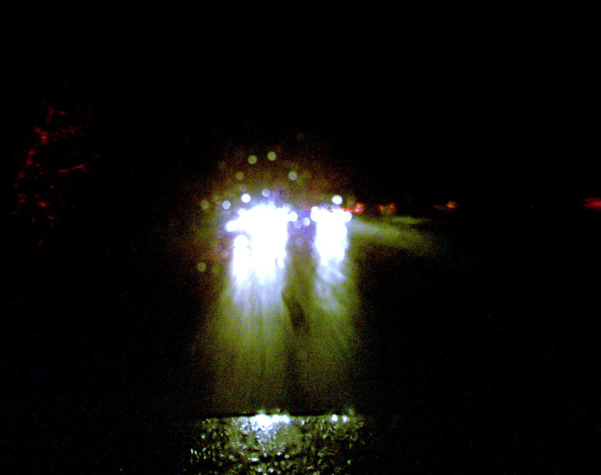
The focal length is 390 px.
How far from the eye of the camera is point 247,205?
28.6 m

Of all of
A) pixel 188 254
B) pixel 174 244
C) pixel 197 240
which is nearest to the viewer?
pixel 188 254

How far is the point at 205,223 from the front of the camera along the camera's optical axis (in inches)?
1670

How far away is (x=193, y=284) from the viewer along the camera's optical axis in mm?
9030

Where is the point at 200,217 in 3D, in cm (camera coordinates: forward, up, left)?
(4706, 236, 1219)

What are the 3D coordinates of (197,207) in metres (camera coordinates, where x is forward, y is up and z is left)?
(46.15, 3.50, 12.32)

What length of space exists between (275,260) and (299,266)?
144 centimetres

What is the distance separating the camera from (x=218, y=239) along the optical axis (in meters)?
22.3

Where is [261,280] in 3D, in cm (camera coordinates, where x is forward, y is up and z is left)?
(919, -101, 92)

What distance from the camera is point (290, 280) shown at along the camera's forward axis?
30.3 ft

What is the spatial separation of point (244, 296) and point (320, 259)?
5590mm

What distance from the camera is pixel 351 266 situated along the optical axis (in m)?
11.3

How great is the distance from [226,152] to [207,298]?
4673 centimetres

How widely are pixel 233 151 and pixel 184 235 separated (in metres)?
26.5

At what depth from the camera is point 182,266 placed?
12.0 m

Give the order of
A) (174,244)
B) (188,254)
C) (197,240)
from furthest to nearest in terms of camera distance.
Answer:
(197,240)
(174,244)
(188,254)

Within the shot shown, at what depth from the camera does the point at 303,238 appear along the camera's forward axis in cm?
2150

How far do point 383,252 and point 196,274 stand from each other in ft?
22.8

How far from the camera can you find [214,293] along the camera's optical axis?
8.10m

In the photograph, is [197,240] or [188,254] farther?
[197,240]

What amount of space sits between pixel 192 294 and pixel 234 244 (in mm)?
11030

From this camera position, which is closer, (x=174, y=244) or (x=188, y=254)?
(x=188, y=254)
